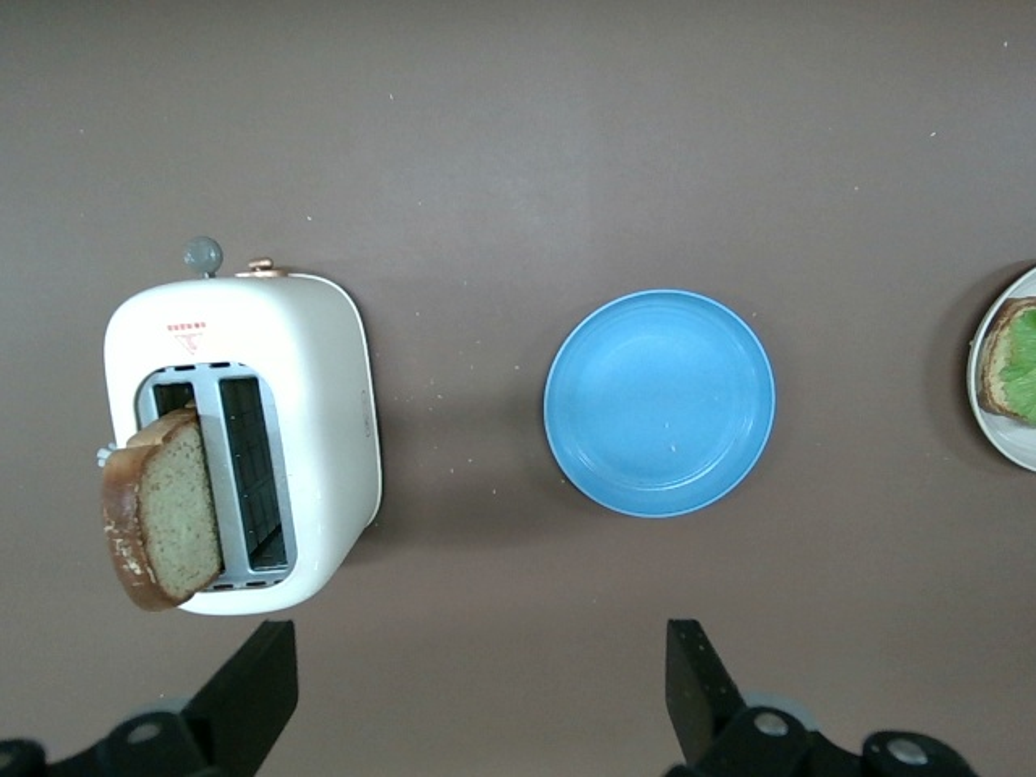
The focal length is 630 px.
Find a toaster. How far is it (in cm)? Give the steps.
Location: (261, 347)
Endpoints: (226, 277), (268, 611)
Apparent span = √((268 - 226)² + (611 - 277)²) = 337 px
True span ≈ 21.9 cm
Distance = focal length × true span / apparent span = 630 × 21.9 / 337 = 40.9 cm
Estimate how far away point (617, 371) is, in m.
0.55
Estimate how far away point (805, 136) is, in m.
0.52
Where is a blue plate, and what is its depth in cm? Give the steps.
Location: (659, 400)
Endpoints: (544, 403), (774, 403)
Apparent span = 774 - 544 = 230 px
True span ≈ 19.8 cm
Distance = focal length × true span / apparent span = 630 × 19.8 / 230 = 54.2 cm
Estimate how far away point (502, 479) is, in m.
0.57
